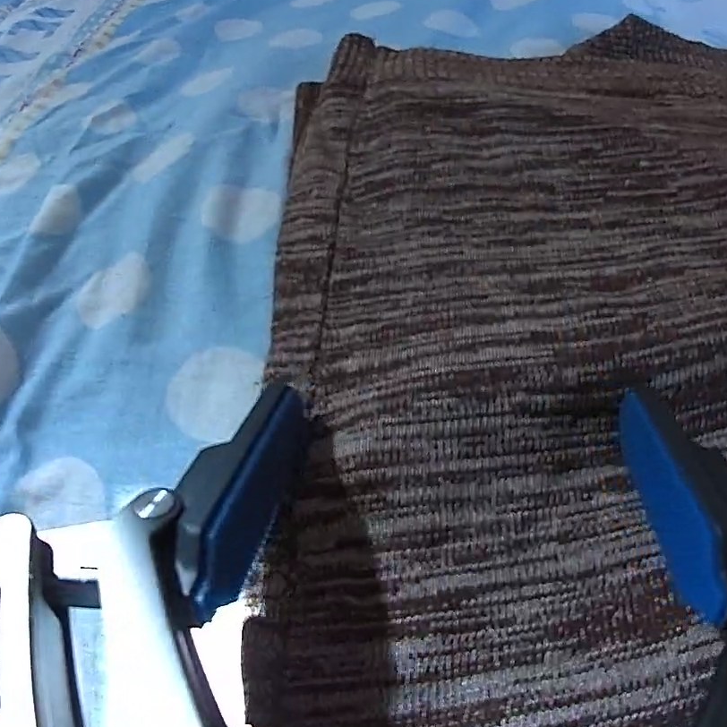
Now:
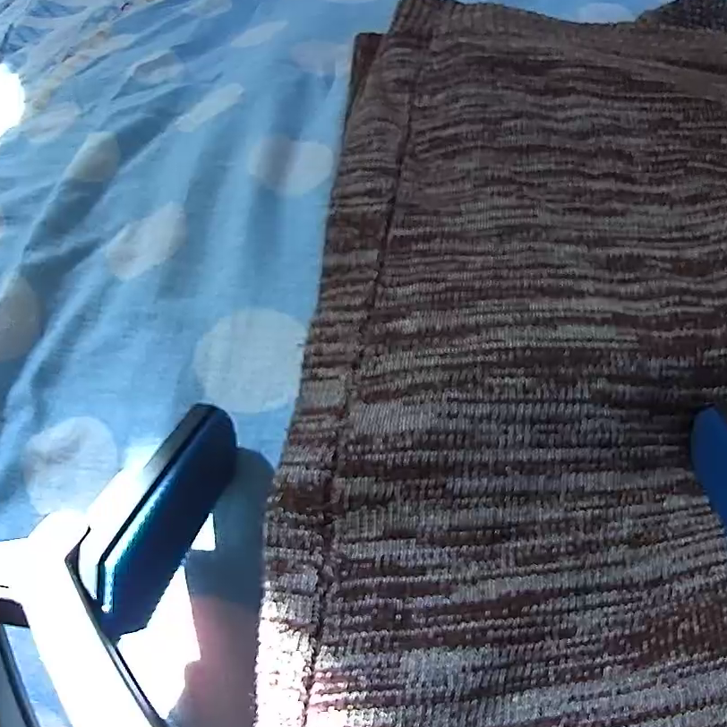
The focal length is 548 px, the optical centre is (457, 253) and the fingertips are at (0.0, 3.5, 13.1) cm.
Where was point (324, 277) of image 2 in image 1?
[275, 320]
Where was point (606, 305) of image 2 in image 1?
[526, 326]
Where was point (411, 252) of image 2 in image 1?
[350, 294]
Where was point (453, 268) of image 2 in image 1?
[387, 307]
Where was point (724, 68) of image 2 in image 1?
[645, 93]
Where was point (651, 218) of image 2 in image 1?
[571, 242]
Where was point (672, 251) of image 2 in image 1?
[592, 270]
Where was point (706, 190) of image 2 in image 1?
[624, 217]
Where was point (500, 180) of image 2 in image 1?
[429, 220]
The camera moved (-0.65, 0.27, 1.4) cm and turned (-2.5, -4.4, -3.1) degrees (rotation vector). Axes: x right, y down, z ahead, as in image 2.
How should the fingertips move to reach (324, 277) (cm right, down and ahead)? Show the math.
In image 1: (275, 320)
Lens distortion: small
Corrected for the turn = (275, 320) rotated by (2.5, 4.4, 3.1) degrees = (319, 286)
Shift in y = 286 − 277 = 9 px, too small to triangulate
Depth by eye ≈ 12.9 cm
Right of the camera = (x − centre x) × depth / focal length = (324 − 457) × 12.9 / 548 = -3.1 cm
Down from the camera = (y − centre y) × depth / focal length = (277 − 253) × 12.9 / 548 = 0.6 cm
Offset = (right, down, depth) − fingertips = (-3.1, 0.6, 12.9) − (0.0, 3.5, 13.1) = (-3.1, -2.9, -0.2) cm
Between the fingers? no
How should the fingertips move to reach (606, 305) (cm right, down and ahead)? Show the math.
In image 1: (526, 326)
Lens distortion: too large to triangulate
Depth by eye ≈ 11.3 cm
Right of the camera = (x − centre x) × depth / focal length = (606 − 457) × 11.3 / 548 = 3.1 cm
Down from the camera = (y − centre y) × depth / focal length = (305 − 253) × 11.3 / 548 = 1.1 cm
Offset = (right, down, depth) − fingertips = (3.1, 1.1, 11.3) − (0.0, 3.5, 13.1) = (3.1, -2.4, -1.8) cm
Between the fingers? no
